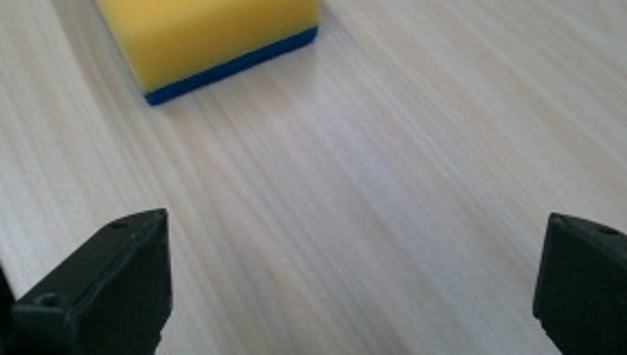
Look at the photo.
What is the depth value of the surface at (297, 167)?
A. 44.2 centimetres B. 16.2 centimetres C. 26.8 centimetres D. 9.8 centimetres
B
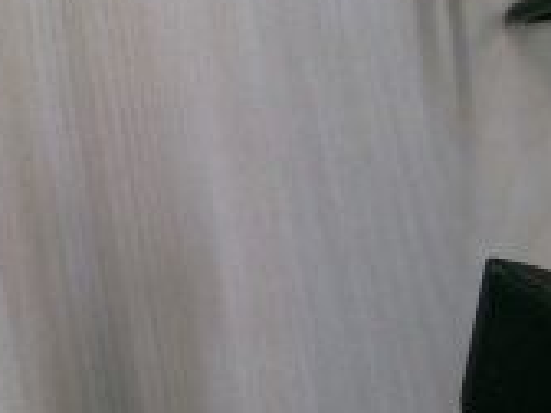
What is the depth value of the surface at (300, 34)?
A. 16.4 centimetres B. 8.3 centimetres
A
